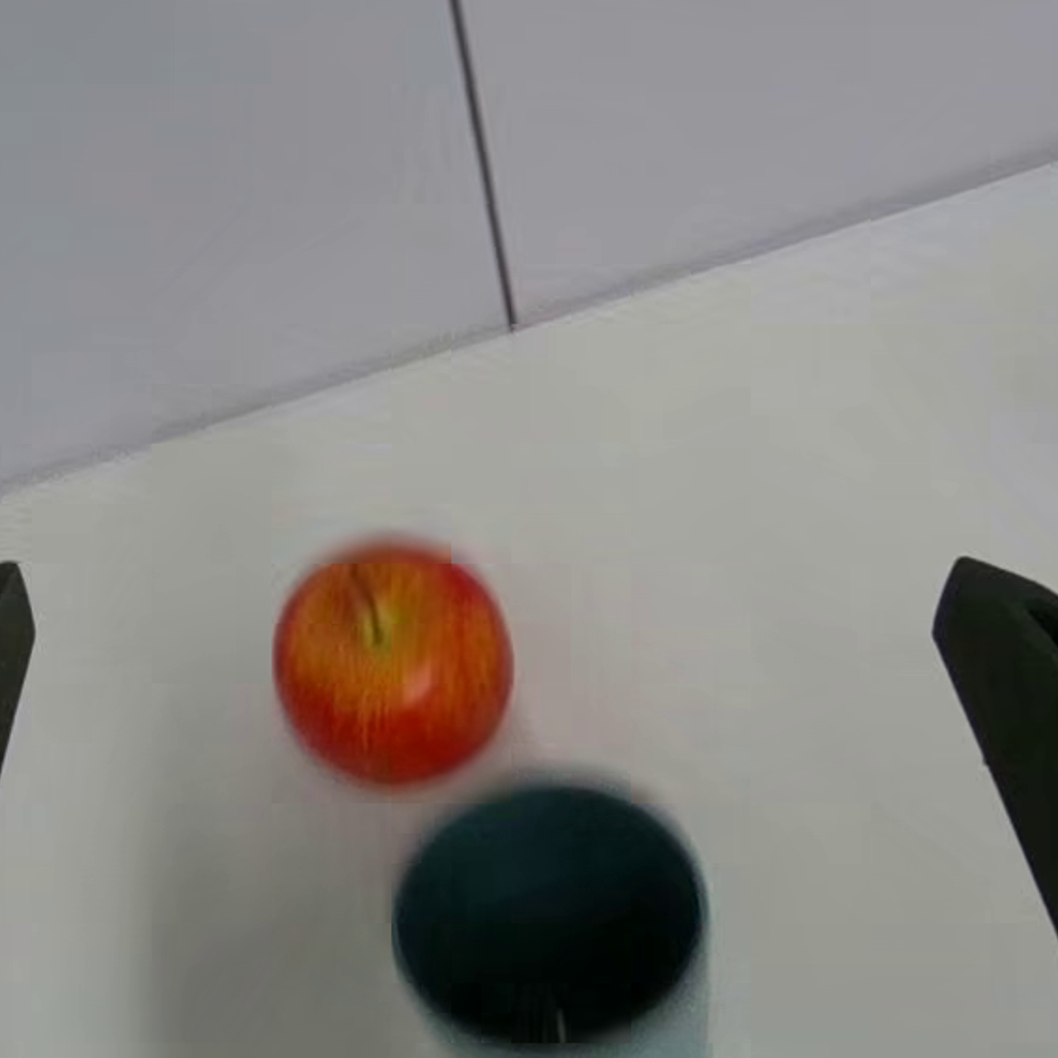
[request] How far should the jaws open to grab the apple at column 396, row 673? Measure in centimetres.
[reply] ~7.3 centimetres.
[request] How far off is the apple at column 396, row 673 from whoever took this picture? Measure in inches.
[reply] ~14.3 inches.
